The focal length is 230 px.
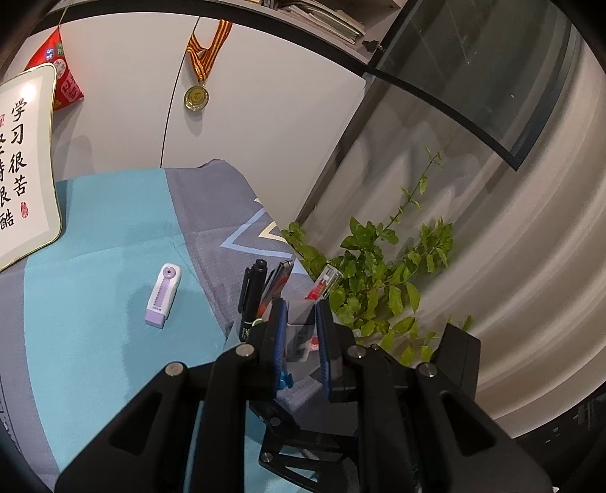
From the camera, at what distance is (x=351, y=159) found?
0.793 m

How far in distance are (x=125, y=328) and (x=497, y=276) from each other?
2.498 ft

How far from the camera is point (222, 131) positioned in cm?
51.8

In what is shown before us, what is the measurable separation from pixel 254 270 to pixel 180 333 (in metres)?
0.139

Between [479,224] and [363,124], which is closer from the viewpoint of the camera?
[479,224]

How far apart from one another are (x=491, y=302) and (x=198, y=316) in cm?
66.5

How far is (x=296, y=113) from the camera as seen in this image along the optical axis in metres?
0.575

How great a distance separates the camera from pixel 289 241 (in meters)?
0.630

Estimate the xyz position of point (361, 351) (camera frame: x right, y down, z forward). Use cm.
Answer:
(2.1, 3.7, 7.7)

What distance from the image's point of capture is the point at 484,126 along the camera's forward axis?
36.6cm

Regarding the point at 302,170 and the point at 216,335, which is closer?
the point at 216,335

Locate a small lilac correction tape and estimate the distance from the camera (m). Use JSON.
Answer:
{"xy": [163, 290], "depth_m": 0.214}

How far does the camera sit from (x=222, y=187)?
401 mm

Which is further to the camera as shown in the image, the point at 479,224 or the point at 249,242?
the point at 479,224

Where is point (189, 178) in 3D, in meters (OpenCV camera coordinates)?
(-0.212, -0.127, 0.377)

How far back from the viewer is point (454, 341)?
0.103 metres

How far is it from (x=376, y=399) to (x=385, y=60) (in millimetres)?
804

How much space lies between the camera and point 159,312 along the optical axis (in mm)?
195
